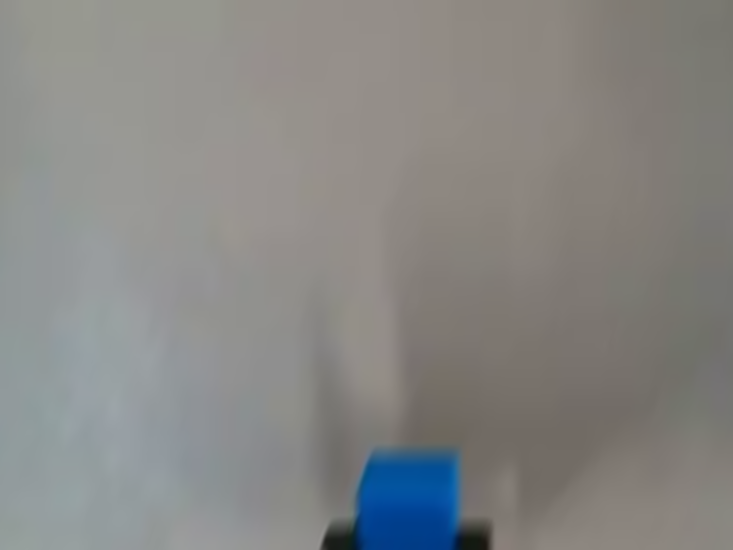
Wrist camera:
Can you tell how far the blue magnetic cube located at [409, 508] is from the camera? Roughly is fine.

From the lens, the blue magnetic cube located at [409, 508] is about 140 mm away.

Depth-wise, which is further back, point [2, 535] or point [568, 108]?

Ranking point [2, 535] and point [568, 108] by depth, the farther comes out as point [2, 535].

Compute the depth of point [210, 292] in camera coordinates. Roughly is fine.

In camera coordinates, point [210, 292] has a depth of 188 mm.

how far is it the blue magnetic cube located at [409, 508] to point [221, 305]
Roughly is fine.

Measured point to point, the blue magnetic cube located at [409, 508] and point [221, 305] are 74 mm apart.

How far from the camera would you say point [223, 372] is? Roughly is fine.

Point [223, 372] is at a depth of 189 mm.

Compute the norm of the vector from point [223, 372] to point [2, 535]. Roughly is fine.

Going straight from point [223, 372] to point [2, 535] covers 73 mm.

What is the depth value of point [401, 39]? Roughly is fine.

The distance from the camera to point [401, 39] is 176 mm.

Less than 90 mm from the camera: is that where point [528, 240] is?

No.

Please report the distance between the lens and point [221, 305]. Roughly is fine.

The camera is separated from point [221, 305] by 188 mm.

